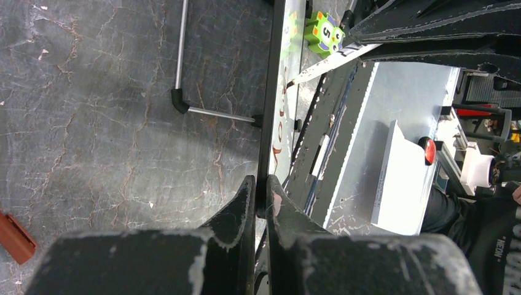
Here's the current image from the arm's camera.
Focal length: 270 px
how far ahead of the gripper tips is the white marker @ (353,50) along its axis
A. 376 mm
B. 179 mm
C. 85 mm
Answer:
C
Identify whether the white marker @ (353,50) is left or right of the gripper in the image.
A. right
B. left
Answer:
A
